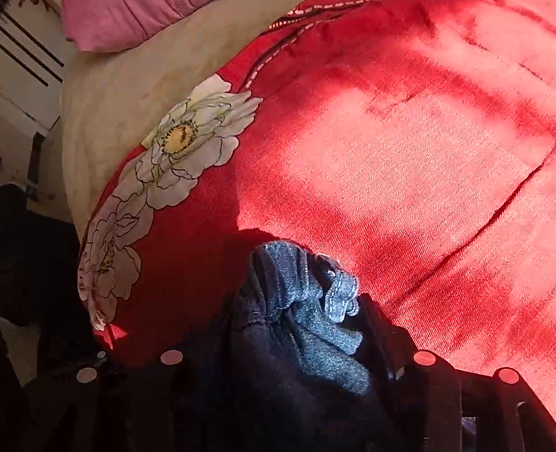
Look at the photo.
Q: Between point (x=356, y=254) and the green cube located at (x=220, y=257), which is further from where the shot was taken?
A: I'd need a view that shows the green cube, and this one doesn't.
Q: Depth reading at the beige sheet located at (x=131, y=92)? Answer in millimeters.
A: 290 millimetres
